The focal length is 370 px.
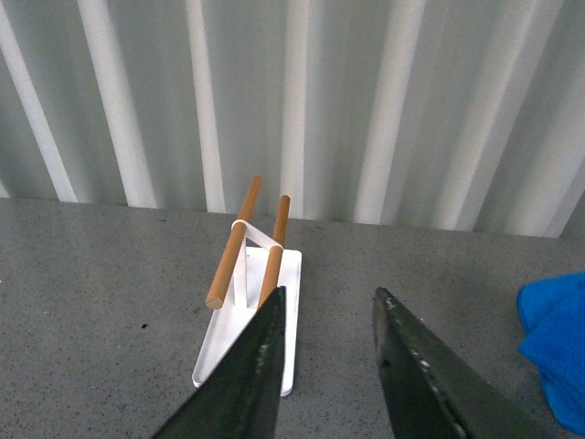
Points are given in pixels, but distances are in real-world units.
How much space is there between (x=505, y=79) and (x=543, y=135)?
5.47 inches

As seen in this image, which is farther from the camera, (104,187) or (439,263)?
(104,187)

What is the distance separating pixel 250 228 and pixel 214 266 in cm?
18.2

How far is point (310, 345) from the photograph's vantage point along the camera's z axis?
1.438 ft

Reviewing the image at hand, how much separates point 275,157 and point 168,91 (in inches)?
8.32

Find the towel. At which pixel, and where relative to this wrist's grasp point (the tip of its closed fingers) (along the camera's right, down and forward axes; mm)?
[554,344], offset (236, 90, 236)

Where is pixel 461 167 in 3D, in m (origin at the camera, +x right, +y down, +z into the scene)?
(0.292, -0.099, 0.629)

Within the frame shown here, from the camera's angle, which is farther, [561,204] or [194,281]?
[561,204]

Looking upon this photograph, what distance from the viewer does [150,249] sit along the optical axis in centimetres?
58.9

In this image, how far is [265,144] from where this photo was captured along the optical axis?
65.5cm

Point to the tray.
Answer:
(217, 358)

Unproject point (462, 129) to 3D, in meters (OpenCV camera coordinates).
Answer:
(0.284, -0.160, 0.607)

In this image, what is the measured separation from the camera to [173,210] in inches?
27.48

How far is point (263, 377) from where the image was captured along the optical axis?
0.071m

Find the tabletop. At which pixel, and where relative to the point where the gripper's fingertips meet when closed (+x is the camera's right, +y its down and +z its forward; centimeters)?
[91, 275], offset (-29.9, 5.2, 42.3)

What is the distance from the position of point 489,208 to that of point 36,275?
0.764m

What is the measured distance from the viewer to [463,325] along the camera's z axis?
18.88 inches

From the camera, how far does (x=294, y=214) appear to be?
0.693 metres

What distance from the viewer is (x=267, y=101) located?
61.0 centimetres

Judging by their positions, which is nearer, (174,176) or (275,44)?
(275,44)
